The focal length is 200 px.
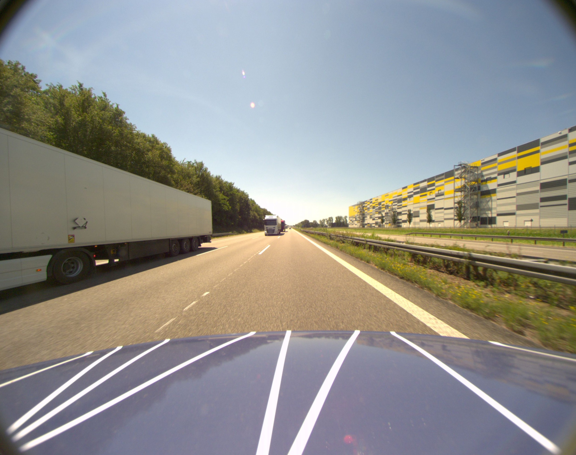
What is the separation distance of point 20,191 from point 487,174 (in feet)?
375

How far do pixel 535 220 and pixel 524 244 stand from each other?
70.9 m

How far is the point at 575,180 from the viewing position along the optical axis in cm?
5464

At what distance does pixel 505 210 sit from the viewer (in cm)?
7297

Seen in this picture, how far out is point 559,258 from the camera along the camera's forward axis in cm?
1038

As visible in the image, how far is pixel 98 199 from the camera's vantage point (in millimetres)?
7009

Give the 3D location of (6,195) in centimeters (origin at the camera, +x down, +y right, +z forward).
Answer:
(-80, -660, 472)

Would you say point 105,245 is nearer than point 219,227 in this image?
Yes

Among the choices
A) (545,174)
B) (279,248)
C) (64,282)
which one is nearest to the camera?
(64,282)

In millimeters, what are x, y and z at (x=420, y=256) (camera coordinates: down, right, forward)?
(913, 4591, 7055)

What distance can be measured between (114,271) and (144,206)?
3.00 meters

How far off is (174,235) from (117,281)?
503 centimetres

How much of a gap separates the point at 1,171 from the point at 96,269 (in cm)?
358

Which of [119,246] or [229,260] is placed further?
[229,260]

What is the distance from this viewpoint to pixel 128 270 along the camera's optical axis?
335 inches

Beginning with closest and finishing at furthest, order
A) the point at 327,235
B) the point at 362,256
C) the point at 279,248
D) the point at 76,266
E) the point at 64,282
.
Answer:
the point at 64,282
the point at 76,266
the point at 362,256
the point at 279,248
the point at 327,235

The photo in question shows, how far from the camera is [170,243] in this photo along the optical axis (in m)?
11.3

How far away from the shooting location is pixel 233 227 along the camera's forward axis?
5948 centimetres

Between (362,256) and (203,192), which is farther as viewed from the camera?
(203,192)

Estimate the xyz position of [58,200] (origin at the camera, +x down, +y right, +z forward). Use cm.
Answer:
(-83, -659, 578)

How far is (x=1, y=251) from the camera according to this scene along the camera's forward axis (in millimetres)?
4623

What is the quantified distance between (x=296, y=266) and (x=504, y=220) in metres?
101

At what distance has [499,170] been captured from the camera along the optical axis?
74.6 meters
